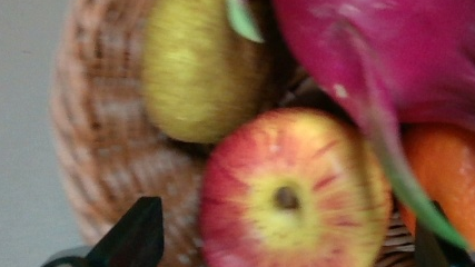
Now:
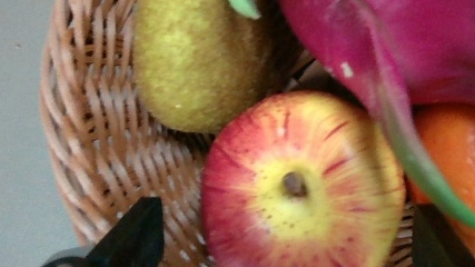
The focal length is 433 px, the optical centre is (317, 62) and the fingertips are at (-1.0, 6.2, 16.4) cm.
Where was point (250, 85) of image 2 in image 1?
[249, 99]
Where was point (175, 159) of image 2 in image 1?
[175, 166]
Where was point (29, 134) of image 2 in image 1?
[36, 137]
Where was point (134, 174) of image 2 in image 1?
[137, 180]
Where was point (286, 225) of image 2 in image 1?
[277, 235]
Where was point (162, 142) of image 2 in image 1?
[164, 151]
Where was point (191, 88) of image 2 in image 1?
[193, 102]
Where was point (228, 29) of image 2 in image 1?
[230, 47]
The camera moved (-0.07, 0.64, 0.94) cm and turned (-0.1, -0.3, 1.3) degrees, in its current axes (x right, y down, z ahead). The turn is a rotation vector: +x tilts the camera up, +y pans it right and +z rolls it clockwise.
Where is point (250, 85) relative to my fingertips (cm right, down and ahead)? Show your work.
Match in image 1: (249, 99)
Lens distortion: small
With the camera's turn undone = (249, 99) rotated by (0.1, 0.3, -1.3) degrees = (252, 100)
Shift in y = 100 - 85 = 15 px
Pixels from centre = 100 - 62 = 38 px
Depth = (focal length * move down - pixels from centre * move ahead) / shift = (433 * 0.64 - 38 * 0.94) / 15 = (277.12 - 35.72) / 15 = 241.4 / 15 = 16.1 cm
Right of the camera = (x - centre x) * depth / focal length = (250 - 317) * 16.1 / 433 = -2.5 cm
Down from the camera = (y - centre y) * depth / focal length = (85 - 62) * 16.1 / 433 = 0.9 cm
Offset = (right, down, depth) - fingertips = (-2.5, 0.9, 16.1) - (-1.0, 6.2, 16.4) = (-1.5, -5.3, -0.3) cm
Between the fingers? no
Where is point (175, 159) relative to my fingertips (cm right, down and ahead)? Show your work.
Match in image 1: (175, 166)
Lens distortion: small
With the camera's turn undone = (175, 166) rotated by (0.1, 0.3, -1.3) degrees = (180, 168)
Shift in y = 168 - 159 = 9 px, too small to triangulate
Depth by eye: about 17.7 cm
Right of the camera = (x - centre x) * depth / focal length = (175 - 317) * 17.7 / 433 = -5.8 cm
Down from the camera = (y - centre y) * depth / focal length = (159 - 62) * 17.7 / 433 = 4.0 cm
Offset = (right, down, depth) - fingertips = (-5.8, 4.0, 17.7) - (-1.0, 6.2, 16.4) = (-4.8, -2.2, 1.3) cm
Between the fingers? no
